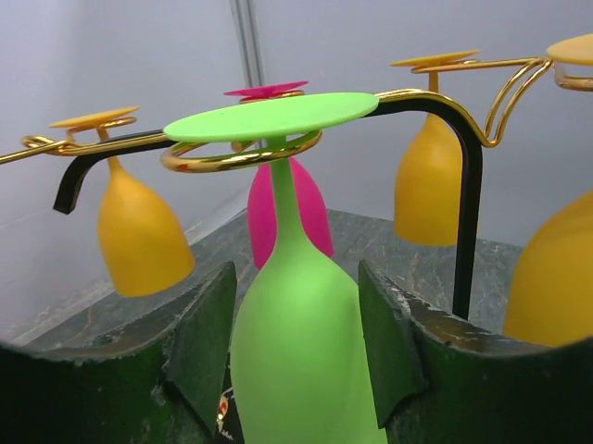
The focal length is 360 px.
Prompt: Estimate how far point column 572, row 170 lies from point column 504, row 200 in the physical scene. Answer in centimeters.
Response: 9.8 cm

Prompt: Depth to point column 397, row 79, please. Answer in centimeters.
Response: 59.4 cm

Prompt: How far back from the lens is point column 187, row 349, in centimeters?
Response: 8.4 cm

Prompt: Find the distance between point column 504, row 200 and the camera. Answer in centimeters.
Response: 57.5 cm

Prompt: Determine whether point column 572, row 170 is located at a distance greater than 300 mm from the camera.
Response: Yes

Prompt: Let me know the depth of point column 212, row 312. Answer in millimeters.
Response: 107 mm

